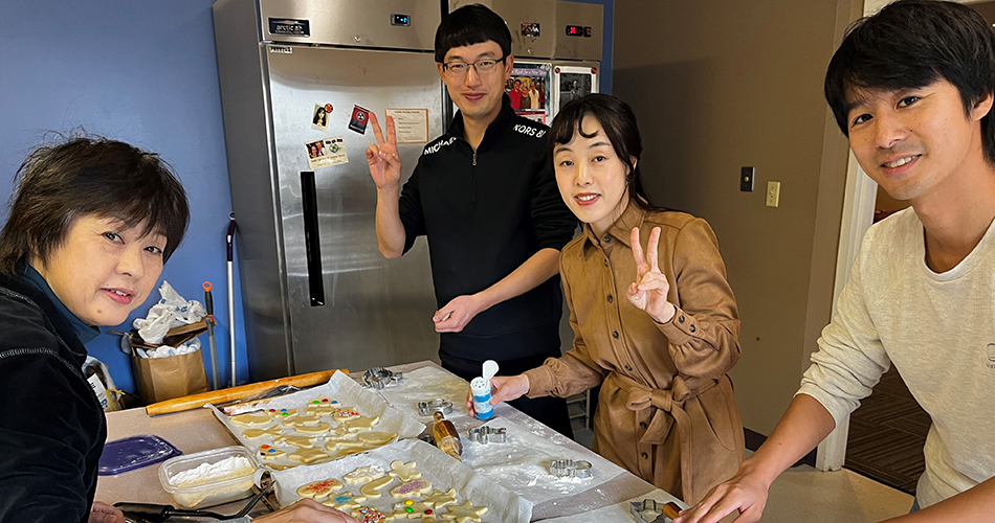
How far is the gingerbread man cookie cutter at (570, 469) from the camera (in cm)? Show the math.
Opposite edges: (549, 467), (591, 470)
Real size across the view: about 7.9 cm
Apparent size = sqrt((591 - 549)^2 + (470 - 467)^2) = 42 px
Focal length: about 660 px
Depth = focal length * real size / apparent size = 660 * 7.9 / 42 = 124.1 cm
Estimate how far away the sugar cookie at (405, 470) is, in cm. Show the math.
Opposite edges: (389, 472), (421, 474)
Real size across the view: about 6.1 cm
Apparent size = sqrt((421 - 389)^2 + (474 - 472)^2) = 32 px
Depth = focal length * real size / apparent size = 660 * 6.1 / 32 = 125.8 cm
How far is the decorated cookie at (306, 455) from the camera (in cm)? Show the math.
Opposite edges: (288, 458), (329, 455)
Real size across the view: about 8.4 cm
Apparent size = sqrt((329 - 288)^2 + (458 - 455)^2) = 41 px
Depth = focal length * real size / apparent size = 660 * 8.4 / 41 = 135.2 cm
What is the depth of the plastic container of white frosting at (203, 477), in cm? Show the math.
Opposite edges: (160, 484), (258, 465)
Real size across the view: about 18.8 cm
Apparent size = sqrt((258 - 160)^2 + (484 - 465)^2) = 100 px
Depth = focal length * real size / apparent size = 660 * 18.8 / 100 = 124.1 cm
